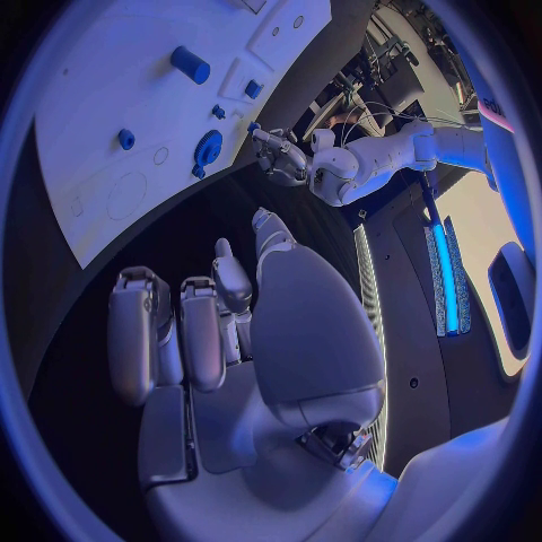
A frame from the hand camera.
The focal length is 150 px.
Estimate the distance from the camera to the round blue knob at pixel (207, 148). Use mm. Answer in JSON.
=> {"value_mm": 214}
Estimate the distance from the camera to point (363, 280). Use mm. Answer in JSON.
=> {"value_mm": 1774}
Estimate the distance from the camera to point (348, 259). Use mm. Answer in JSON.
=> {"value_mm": 1826}
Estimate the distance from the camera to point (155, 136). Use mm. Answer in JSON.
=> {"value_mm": 112}
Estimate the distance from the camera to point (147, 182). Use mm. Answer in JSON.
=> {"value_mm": 158}
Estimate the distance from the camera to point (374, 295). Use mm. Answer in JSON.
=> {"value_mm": 1509}
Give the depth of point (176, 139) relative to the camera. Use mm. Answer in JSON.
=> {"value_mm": 155}
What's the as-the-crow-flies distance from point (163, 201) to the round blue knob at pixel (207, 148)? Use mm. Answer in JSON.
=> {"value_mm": 107}
